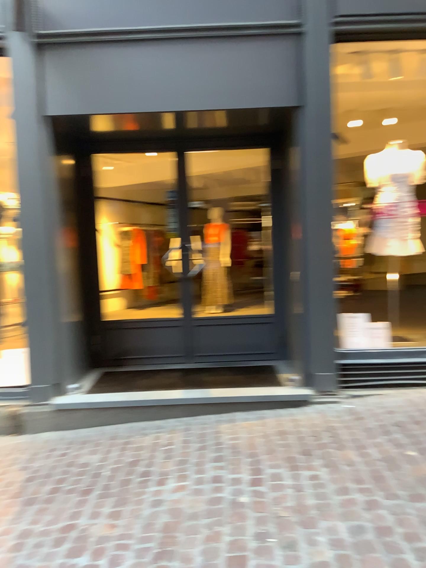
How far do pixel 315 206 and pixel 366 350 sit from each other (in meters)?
1.26

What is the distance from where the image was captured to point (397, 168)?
152 inches

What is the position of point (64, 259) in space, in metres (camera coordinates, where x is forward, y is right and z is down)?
(3.91, -1.23, -0.15)

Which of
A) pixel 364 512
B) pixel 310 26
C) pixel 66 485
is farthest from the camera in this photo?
pixel 310 26

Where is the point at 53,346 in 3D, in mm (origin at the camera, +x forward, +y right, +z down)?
(3783, -1278, 550)

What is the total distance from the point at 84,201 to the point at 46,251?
105 cm

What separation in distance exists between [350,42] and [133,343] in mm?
3309

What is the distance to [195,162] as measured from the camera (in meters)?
4.64

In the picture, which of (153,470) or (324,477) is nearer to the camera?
(324,477)

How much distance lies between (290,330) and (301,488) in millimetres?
2342

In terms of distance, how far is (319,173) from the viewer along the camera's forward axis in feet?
11.9

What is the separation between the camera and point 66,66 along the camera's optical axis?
12.0ft

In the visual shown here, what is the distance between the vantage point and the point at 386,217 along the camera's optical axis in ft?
12.6

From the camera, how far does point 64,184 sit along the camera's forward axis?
3.90 meters

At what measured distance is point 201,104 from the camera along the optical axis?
3.64 metres

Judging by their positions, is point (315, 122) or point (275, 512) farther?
point (315, 122)

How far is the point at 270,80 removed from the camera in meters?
3.64

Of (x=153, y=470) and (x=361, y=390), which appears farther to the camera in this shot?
(x=361, y=390)

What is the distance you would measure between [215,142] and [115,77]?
116cm

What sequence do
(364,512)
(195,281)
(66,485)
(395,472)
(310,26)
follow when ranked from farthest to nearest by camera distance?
(195,281) > (310,26) > (66,485) > (395,472) > (364,512)

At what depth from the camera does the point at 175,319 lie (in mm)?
4699

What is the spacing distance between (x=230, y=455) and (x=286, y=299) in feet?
6.76

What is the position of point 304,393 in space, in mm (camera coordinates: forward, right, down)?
(3730, 729, 912)
